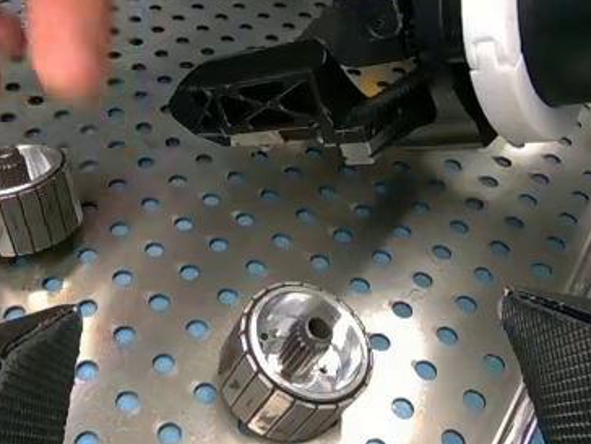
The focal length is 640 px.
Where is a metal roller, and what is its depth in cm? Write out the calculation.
Location: (18, 192)
Endpoints: (4, 146), (33, 253)
Size in pixels = √((33 - 4)² + (253 - 146)²) = 111 px
Physical size ≈ 3.3 cm
Distance = focal length × physical size / size in pixels = 640 × 3.3 / 111 = 19.0 cm
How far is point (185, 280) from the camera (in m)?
0.196
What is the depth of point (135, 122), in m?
0.245
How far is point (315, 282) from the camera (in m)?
0.199
